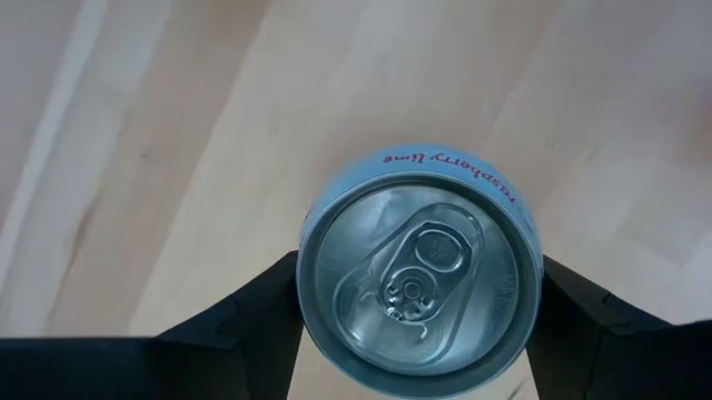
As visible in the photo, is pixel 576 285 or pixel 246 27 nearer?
pixel 576 285

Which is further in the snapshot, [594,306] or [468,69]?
[468,69]

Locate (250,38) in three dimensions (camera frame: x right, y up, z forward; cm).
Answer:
(-5.9, 9.1, 19.6)

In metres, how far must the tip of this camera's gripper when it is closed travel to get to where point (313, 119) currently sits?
0.12

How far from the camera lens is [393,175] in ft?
0.26

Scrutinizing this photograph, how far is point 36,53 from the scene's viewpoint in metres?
0.20

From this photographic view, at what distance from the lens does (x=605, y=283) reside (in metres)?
0.21

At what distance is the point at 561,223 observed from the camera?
20.8 centimetres

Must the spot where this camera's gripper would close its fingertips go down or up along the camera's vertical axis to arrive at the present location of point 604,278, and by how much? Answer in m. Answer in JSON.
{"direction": "down", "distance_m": 0.025}

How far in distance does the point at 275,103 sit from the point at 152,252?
0.388ft

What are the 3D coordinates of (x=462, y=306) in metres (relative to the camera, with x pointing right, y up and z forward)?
(0.024, -0.024, 0.084)

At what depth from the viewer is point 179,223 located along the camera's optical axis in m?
0.21

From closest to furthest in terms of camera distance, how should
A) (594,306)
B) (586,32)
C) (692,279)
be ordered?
(594,306) → (586,32) → (692,279)

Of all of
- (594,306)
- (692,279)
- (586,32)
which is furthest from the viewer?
(692,279)

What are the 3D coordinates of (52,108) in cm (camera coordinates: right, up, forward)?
(-17.7, 5.5, 20.6)

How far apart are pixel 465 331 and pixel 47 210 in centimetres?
25.3

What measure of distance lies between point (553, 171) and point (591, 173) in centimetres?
2.1

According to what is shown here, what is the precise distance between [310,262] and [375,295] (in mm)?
17

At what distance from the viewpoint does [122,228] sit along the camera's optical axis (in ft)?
0.71

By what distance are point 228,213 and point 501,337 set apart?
0.562 ft

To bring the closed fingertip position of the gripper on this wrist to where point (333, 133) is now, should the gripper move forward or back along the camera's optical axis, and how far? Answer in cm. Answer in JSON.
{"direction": "forward", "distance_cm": 9.4}

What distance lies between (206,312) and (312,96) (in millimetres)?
155

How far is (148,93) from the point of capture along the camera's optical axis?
8.00 inches

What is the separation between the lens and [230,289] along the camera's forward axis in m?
0.22

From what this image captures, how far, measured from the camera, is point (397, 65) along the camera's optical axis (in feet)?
0.64

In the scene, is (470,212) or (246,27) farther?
(246,27)

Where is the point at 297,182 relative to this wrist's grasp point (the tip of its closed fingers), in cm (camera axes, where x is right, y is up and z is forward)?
(-4.6, 3.1, 9.9)
